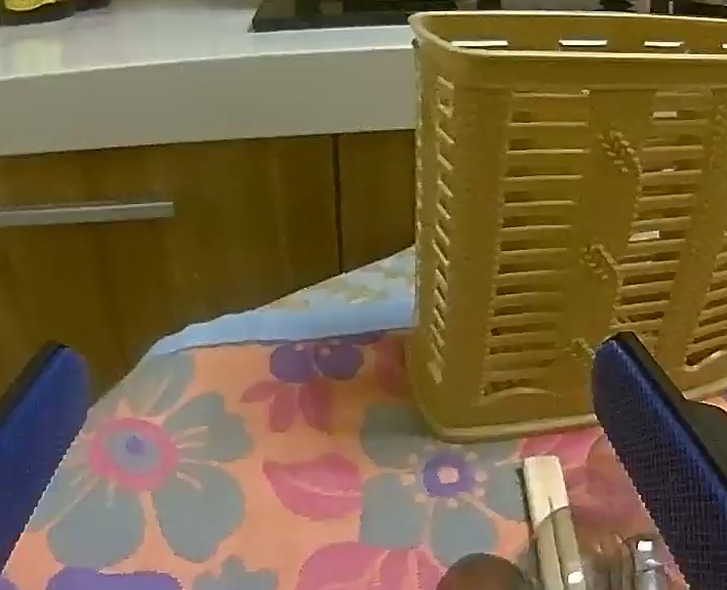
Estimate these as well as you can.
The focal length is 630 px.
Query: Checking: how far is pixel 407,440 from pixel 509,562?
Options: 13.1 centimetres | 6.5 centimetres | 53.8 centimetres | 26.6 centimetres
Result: 6.5 centimetres
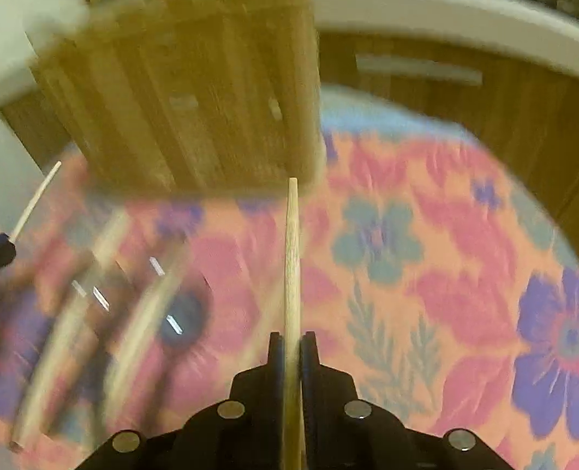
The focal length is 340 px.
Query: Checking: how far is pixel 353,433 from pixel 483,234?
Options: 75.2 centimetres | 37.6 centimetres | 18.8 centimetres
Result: 18.8 centimetres
